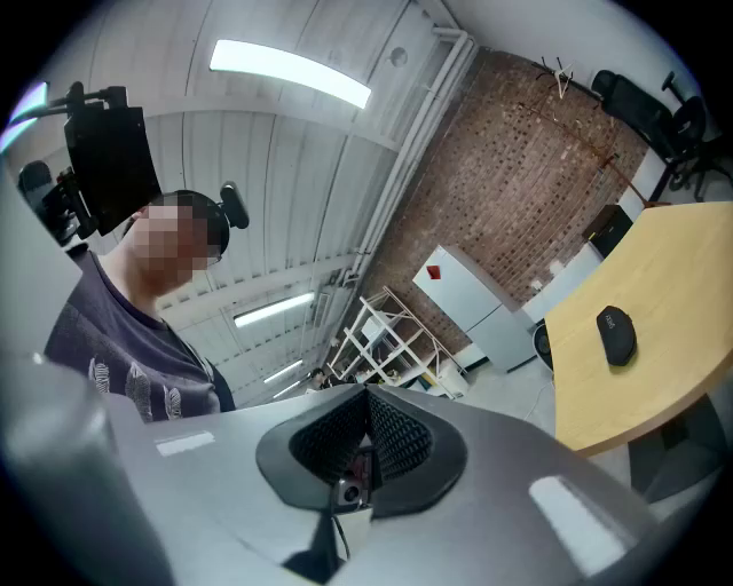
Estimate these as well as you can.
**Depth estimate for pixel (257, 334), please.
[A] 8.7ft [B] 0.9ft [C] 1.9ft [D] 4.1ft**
A

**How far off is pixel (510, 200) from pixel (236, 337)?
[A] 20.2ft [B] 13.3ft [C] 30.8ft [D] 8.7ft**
B

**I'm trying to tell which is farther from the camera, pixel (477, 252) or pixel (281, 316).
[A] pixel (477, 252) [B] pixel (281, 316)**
B

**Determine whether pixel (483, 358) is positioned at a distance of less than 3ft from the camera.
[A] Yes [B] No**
B

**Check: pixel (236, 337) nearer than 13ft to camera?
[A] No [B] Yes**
B

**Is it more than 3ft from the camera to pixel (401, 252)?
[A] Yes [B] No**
A

